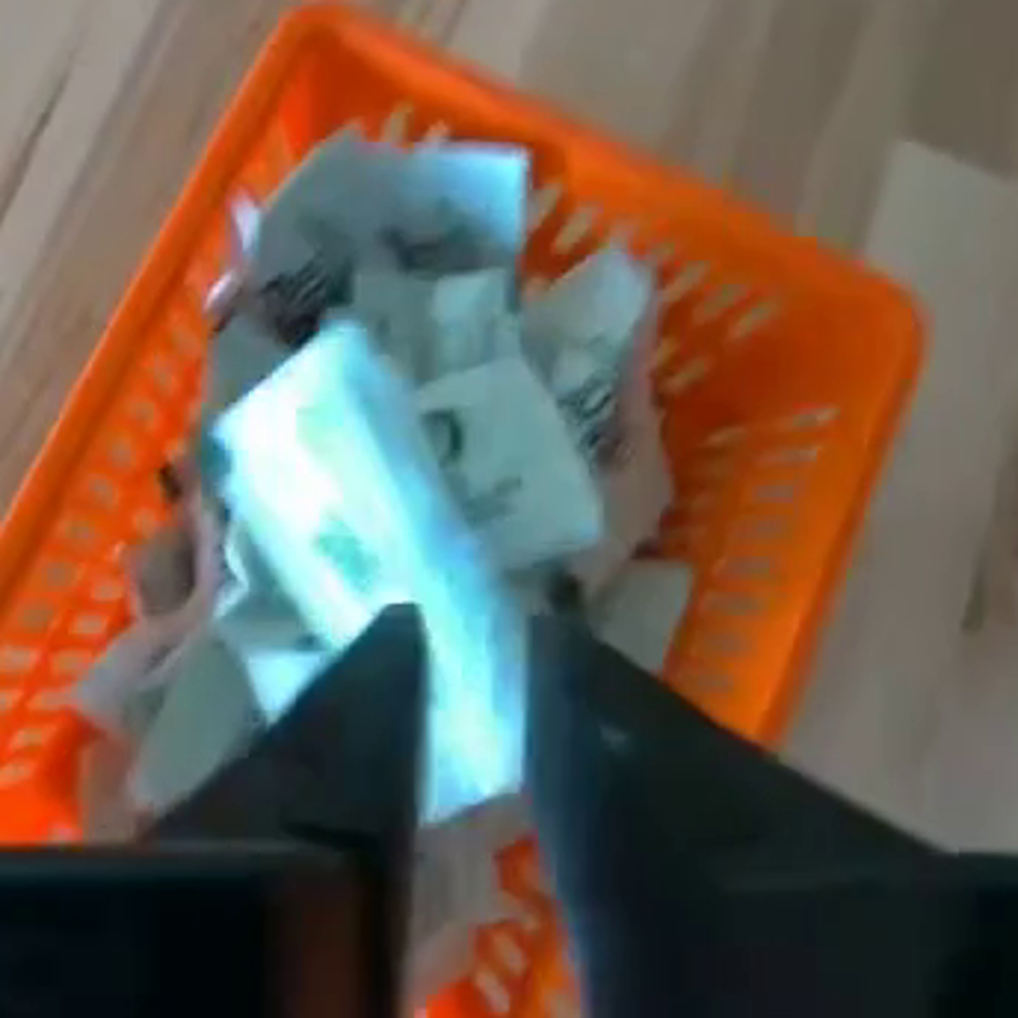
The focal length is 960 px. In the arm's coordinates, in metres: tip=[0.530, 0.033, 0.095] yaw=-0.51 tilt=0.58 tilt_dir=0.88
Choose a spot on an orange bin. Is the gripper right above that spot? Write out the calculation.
Orange bin: at (788, 350)
Where the gripper would land: (401, 683)
Offset right in the picture ~ 0.065 m
Offset up in the picture ~ 0.057 m
Picture right, in the arm's axes = (cos(yaw), sin(yaw)) = (cos(-0.51), sin(-0.51)) = (0.873, -0.488)
Picture up, in the arm's axes = (-sin(yaw), cos(yaw)) = (0.488, 0.873)
Move = offset right * picture right + offset up * picture up = 0.065 * (0.873, -0.488) + 0.057 * (0.488, 0.873) = (0.085, 0.018) m
Goal = tip + move = (0.530, 0.033) + (0.085, 0.018) = (0.615, 0.051) m
Distance to move = sqrt(0.085**2 + 0.018**2) = 0.087 m
Lined up (within 0.02 m)? 0.087 >= 0.02, so no
